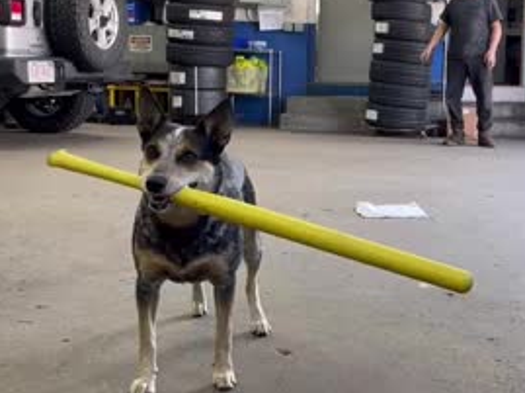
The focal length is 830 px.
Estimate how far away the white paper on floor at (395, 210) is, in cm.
431.4
